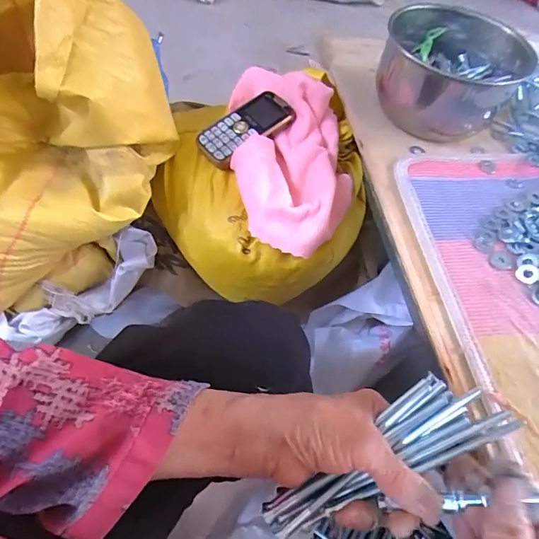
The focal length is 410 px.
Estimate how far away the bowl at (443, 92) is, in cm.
51.8
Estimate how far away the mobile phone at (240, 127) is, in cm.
51.5
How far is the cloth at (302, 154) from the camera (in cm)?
50.4
